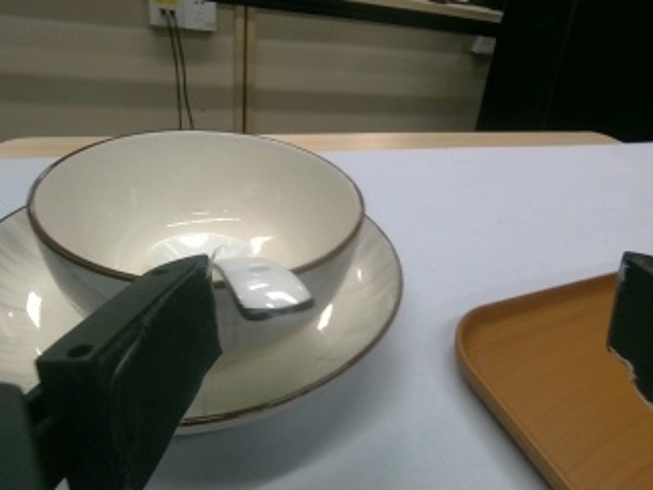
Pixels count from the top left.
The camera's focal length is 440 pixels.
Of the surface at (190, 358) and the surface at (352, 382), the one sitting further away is the surface at (352, 382).
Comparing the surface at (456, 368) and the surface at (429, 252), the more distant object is the surface at (429, 252).
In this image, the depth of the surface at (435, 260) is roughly 27.9 centimeters.
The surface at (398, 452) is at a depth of 16.5 centimeters.
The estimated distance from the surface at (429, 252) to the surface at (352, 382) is 12.4 centimeters.
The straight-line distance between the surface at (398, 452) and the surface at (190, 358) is 11.3 centimeters.
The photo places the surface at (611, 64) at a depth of 128.2 centimeters.
